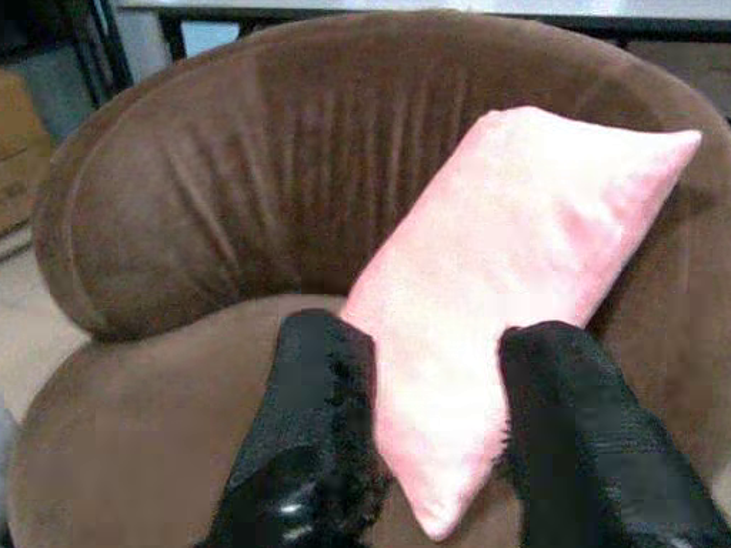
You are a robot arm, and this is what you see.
Of the spot at (x=213, y=463) and the spot at (x=296, y=26), the lower depth value goes to the spot at (x=213, y=463).
Between the spot at (x=289, y=201) and the spot at (x=426, y=378), the one closer to the camera is the spot at (x=426, y=378).
The camera depth at the spot at (x=616, y=246) is 19 inches.
Looking through the camera, the spot at (x=433, y=156) is about 29 inches away.
The spot at (x=297, y=161) appears at a camera distance of 31 inches.
